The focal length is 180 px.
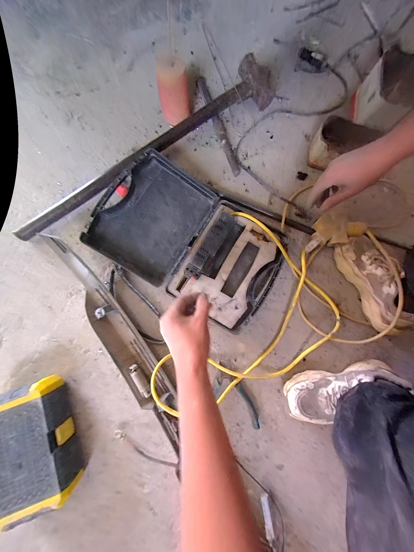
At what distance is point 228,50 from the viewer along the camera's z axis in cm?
73.3

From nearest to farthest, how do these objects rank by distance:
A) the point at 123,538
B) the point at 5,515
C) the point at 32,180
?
the point at 5,515, the point at 123,538, the point at 32,180

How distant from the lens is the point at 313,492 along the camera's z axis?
41.6 cm

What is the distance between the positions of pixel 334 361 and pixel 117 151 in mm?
872

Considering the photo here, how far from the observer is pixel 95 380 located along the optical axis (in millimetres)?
431

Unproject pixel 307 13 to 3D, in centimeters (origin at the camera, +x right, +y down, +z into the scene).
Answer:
(37.9, -98.4, 66.2)

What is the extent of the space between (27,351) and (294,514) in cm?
73.5

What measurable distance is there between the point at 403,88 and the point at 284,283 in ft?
1.98

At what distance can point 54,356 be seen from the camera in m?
0.44

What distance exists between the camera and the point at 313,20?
2.164 feet

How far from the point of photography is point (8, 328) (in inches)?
17.56

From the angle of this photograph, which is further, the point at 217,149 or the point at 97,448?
the point at 217,149

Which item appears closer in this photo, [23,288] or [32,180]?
[23,288]

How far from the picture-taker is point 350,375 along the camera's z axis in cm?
39.3

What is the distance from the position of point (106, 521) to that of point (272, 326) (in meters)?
0.57

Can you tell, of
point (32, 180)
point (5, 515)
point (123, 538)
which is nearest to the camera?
point (5, 515)

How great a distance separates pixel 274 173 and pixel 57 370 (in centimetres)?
80.7

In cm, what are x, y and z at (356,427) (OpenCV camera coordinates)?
(19.4, 19.7, 23.0)

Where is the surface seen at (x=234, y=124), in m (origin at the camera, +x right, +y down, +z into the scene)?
(0.091, -0.495, 0.578)

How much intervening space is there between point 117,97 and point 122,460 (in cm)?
104.7

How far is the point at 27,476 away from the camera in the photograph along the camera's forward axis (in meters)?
0.34

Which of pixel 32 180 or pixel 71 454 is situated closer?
pixel 71 454

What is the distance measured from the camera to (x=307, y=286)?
0.47m
